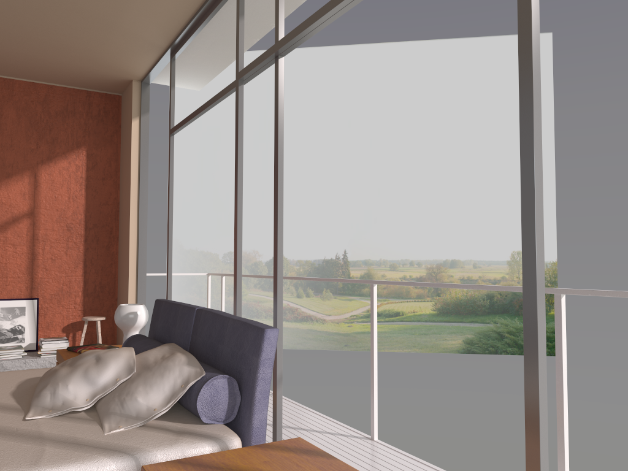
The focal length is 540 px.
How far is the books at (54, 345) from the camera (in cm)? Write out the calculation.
Edges: (40, 346), (69, 344)
Physical span ≈ 29.6 cm
Apparent span = √((69 - 40)² + (346 - 344)²) = 29 px
Distance = focal length · physical span / apparent span = 540 · 29.6 / 29 = 551.2 cm
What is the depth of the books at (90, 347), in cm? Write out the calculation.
Edges: (69, 351), (119, 345)
Physical span ≈ 36.0 cm
Apparent span = √((119 - 69)² + (351 - 345)²) = 50 px
Distance = focal length · physical span / apparent span = 540 · 36.0 / 50 = 388.8 cm
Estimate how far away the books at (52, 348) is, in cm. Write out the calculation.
Edges: (41, 348), (66, 347)
Physical span ≈ 26.1 cm
Apparent span = √((66 - 41)² + (348 - 347)²) = 25 px
Distance = focal length · physical span / apparent span = 540 · 26.1 / 25 = 563.8 cm
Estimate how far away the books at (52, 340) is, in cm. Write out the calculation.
Edges: (39, 340), (68, 339)
Physical span ≈ 29.5 cm
Apparent span = √((68 - 39)² + (340 - 339)²) = 29 px
Distance = focal length · physical span / apparent span = 540 · 29.5 / 29 = 549.3 cm
